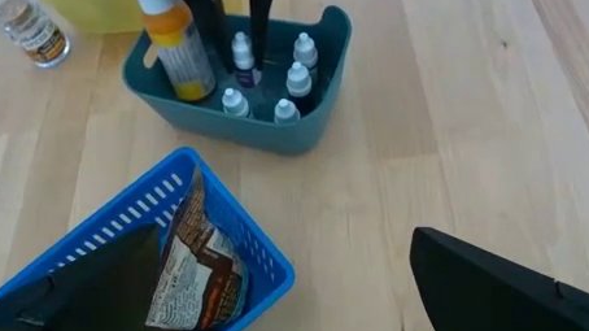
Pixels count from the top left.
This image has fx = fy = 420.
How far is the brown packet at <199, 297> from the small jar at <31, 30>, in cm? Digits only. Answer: 30.2
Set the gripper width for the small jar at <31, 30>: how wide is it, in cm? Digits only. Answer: 3.8
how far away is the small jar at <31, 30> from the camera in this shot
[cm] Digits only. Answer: 38.3
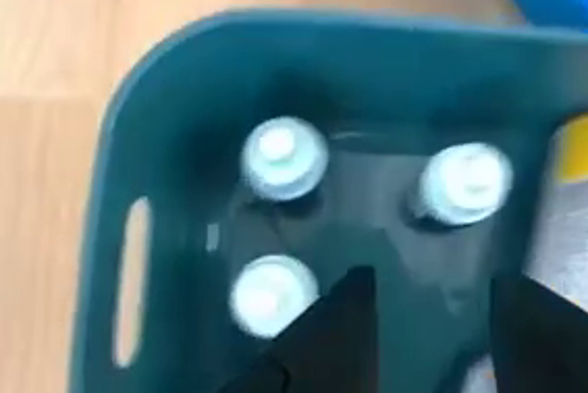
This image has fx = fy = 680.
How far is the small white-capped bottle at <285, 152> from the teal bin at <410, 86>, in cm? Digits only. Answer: 3.3
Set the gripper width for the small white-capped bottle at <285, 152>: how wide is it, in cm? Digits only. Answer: 1.8
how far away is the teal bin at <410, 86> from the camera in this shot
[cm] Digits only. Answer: 15.3
